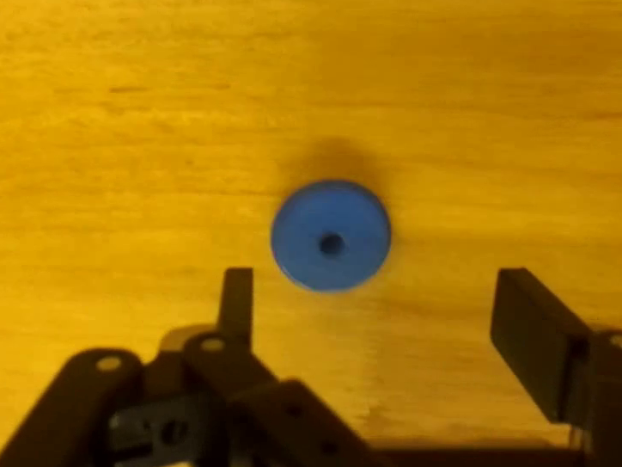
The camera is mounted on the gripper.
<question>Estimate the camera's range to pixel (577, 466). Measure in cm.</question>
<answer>Approx. 9.4 centimetres.</answer>
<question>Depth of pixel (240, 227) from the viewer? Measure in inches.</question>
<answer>Approx. 8.4 inches.</answer>
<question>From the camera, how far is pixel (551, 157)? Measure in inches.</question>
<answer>Approx. 7.8 inches.</answer>
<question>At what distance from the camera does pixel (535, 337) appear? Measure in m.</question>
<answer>Approx. 0.147 metres.</answer>
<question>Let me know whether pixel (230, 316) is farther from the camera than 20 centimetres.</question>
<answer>No.</answer>
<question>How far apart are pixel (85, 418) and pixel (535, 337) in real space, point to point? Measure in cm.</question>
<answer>Approx. 10.0 centimetres.</answer>
